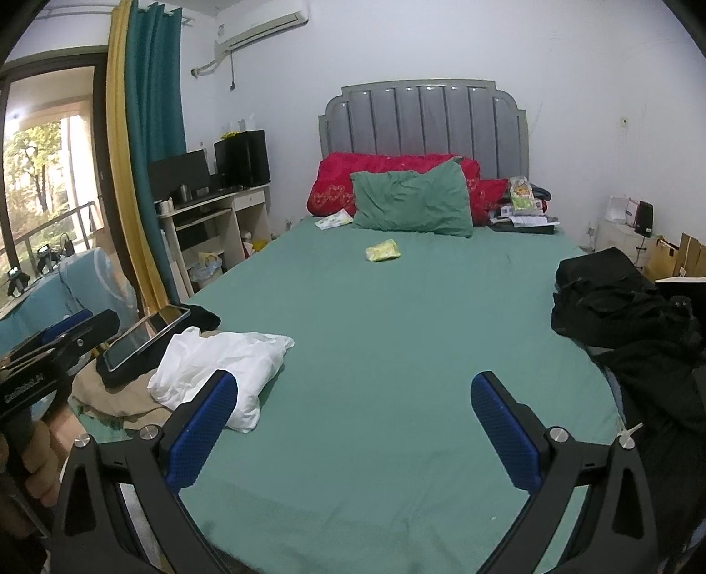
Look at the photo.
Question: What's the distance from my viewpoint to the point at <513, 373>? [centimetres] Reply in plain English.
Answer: The z-distance from the camera to the point at <513, 373> is 43.7 cm.

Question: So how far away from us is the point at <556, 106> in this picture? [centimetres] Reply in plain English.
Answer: The distance from the camera to the point at <556, 106> is 128.3 cm.

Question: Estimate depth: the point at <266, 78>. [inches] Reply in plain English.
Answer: Along the camera's viewing axis, the point at <266, 78> is 70.2 in out.

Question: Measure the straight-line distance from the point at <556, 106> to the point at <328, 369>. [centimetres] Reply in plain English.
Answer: As the crow flies, the point at <556, 106> to the point at <328, 369> is 219.4 cm.

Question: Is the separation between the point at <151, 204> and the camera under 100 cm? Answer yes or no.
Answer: No

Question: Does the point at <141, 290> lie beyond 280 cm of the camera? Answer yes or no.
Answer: No

